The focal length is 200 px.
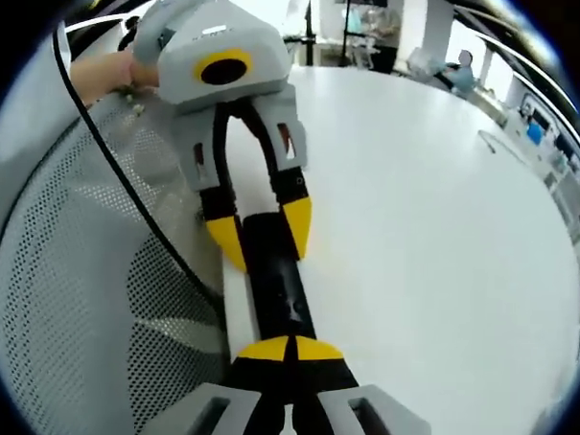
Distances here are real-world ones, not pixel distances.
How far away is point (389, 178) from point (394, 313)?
0.505 feet

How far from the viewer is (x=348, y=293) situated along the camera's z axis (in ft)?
0.480

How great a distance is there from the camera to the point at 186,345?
136mm

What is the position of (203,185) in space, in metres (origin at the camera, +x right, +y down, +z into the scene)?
(-0.058, -0.023, 0.128)

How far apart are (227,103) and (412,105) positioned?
1.563ft

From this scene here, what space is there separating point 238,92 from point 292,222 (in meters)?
0.097

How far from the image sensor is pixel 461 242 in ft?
0.546

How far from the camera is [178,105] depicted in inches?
4.00

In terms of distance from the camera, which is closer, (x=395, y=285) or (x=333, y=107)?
(x=395, y=285)

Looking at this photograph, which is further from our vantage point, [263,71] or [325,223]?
[325,223]

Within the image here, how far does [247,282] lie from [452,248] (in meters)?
0.209

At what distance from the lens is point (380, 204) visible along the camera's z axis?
0.643 ft

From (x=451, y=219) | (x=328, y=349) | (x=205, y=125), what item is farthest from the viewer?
(x=451, y=219)

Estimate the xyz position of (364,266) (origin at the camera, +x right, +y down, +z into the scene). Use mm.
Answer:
(63, 41, 159)

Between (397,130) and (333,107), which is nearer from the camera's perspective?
(397,130)

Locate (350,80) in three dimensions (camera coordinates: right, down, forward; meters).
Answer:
(0.165, -0.385, 0.453)

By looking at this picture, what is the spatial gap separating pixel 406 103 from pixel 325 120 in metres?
0.281

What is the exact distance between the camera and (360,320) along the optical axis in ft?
0.437

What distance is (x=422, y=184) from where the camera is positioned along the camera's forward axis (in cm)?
21.5

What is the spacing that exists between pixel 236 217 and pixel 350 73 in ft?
2.124

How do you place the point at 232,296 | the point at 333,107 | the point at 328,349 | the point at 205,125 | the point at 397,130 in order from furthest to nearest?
the point at 333,107 > the point at 397,130 > the point at 232,296 > the point at 205,125 > the point at 328,349

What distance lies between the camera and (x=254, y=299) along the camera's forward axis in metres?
0.136

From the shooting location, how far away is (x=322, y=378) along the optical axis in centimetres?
5.5
